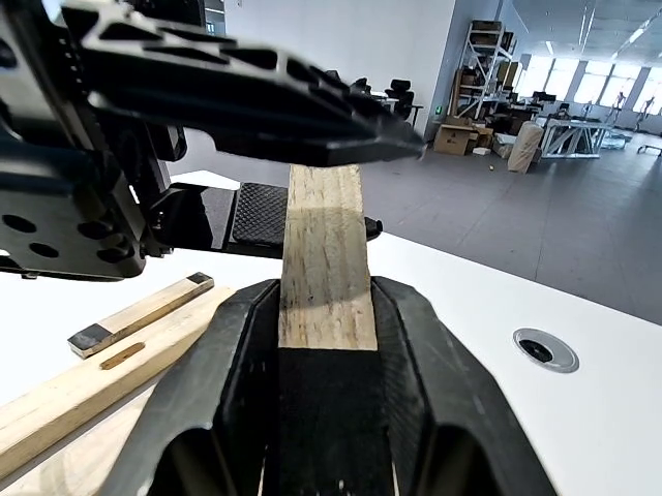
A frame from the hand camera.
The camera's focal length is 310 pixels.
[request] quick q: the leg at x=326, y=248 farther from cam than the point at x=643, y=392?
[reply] No
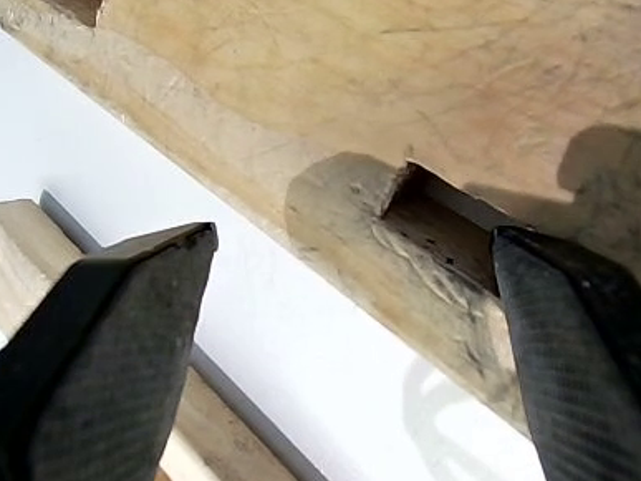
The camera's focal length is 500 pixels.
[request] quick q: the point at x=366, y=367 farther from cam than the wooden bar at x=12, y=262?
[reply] No
